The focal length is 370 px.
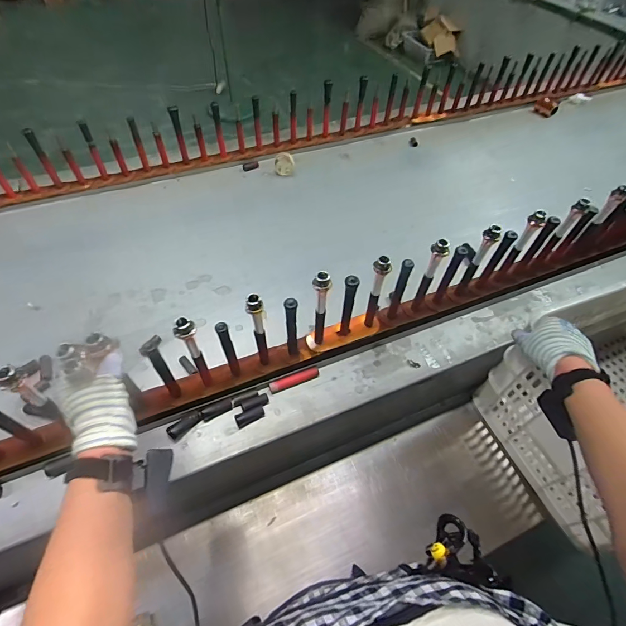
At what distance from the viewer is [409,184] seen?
4.088 ft

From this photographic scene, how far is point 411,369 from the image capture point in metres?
0.695

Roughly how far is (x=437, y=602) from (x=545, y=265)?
867mm

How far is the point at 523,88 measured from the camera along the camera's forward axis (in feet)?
5.570

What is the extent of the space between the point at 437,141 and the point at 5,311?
1418mm

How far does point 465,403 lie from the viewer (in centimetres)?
89.1

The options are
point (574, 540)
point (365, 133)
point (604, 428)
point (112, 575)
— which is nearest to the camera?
point (112, 575)

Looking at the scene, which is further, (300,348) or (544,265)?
(544,265)

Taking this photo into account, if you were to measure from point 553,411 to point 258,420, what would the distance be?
0.458 meters

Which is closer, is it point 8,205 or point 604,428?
point 604,428

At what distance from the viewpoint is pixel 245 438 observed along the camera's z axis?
59.4 cm

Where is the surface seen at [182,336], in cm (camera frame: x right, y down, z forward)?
(-17.3, 3.1, 48.7)

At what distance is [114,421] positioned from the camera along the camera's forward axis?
40.1 centimetres

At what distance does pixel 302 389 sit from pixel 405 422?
297 mm

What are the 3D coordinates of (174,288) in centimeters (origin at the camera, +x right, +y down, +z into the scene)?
(-29.5, -5.2, 78.4)

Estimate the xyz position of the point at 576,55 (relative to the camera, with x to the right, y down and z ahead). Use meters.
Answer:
(1.323, -1.292, 1.842)

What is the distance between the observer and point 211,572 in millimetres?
647

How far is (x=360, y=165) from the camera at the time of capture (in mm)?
1185

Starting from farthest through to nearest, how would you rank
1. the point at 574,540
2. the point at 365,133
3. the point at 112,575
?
the point at 365,133 → the point at 574,540 → the point at 112,575

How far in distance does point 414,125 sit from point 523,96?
78.6cm

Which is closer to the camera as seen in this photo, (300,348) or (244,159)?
(300,348)

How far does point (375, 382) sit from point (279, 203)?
654mm

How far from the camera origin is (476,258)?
0.735 meters
